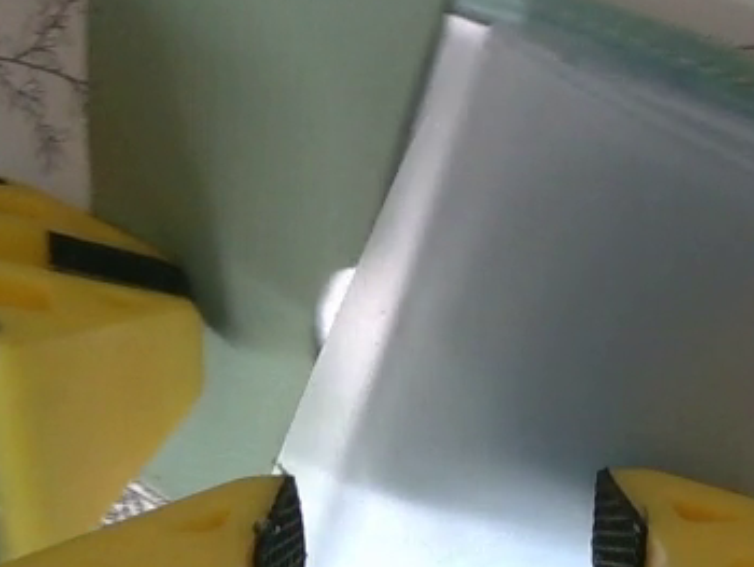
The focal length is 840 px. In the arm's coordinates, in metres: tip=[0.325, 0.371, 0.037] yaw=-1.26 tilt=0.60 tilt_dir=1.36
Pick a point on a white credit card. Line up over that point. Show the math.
White credit card: pixel (606, 317)
Going straight down, the gripper lands at: (512, 451)
Error right in the picture ≈ 0.012 m
Error up in the picture ≈ 0.019 m
Picture right, in the arm's axes = (cos(yaw), sin(yaw)) = (cos(-1.26), sin(-1.26)) = (0.306, -0.952)
Picture up, in the arm's axes = (-sin(yaw), cos(yaw)) = (0.952, 0.306)
Move = error right * picture right + error up * picture up = 0.012 * (0.306, -0.952) + 0.019 * (0.952, 0.306) = (0.022, -0.006) m
New position = tip + move = (0.325, 0.371) + (0.022, -0.006) = (0.347, 0.365) m
Length of the move = sqrt(0.022^2 + (-0.006)^2) = 0.023 m
Already lined up (within 0.02 m)? 0.023 >= 0.02, so no
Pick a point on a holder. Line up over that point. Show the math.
Holder: pixel (261, 106)
Going straight down, the gripper lands at: (512, 451)
Error right in the picture ≈ -0.038 m
Error up in the picture ≈ 0.043 m
Picture right, in the arm's axes = (cos(yaw), sin(yaw)) = (cos(-1.26), sin(-1.26)) = (0.306, -0.952)
Picture up, in the arm's axes = (-sin(yaw), cos(yaw)) = (0.952, 0.306)
Move = error right * picture right + error up * picture up = -0.038 * (0.306, -0.952) + 0.043 * (0.952, 0.306) = (0.029, 0.049) m
New position = tip + move = (0.325, 0.371) + (0.029, 0.049) = (0.354, 0.420) m
Length of the move = sqrt(0.029^2 + 0.049^2) = 0.057 m
Already lined up (within 0.02 m)? 0.057 >= 0.02, so no
